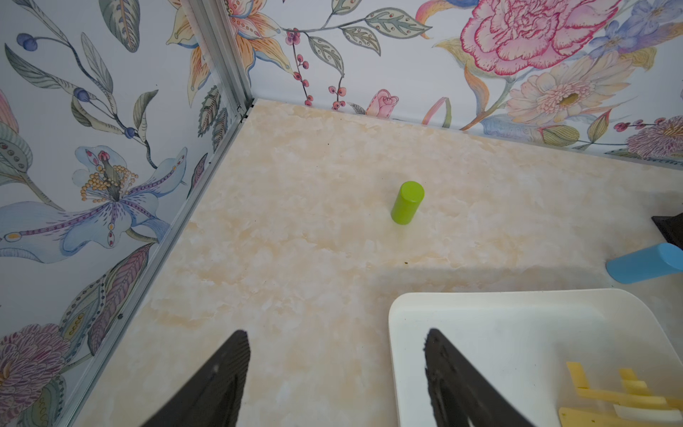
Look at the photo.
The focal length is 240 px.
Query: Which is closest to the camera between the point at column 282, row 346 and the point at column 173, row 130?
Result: point at column 282, row 346
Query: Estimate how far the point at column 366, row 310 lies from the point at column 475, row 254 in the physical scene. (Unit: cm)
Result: 15.9
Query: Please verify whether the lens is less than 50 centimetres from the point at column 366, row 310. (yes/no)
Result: yes
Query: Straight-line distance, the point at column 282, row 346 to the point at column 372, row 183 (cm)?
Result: 23.4
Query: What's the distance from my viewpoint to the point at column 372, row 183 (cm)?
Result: 36.5
